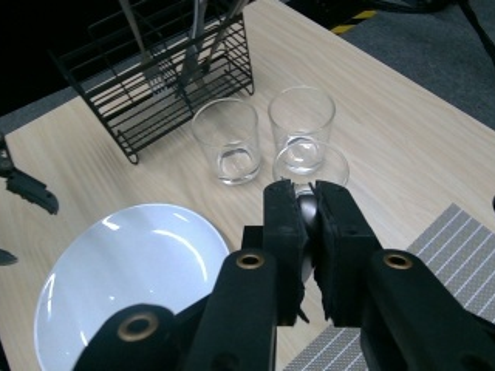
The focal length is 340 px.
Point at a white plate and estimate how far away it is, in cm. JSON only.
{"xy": [144, 258], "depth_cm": 37.4}
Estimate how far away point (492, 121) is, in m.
1.24
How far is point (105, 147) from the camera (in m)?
0.47
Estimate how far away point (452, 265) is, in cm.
35.2
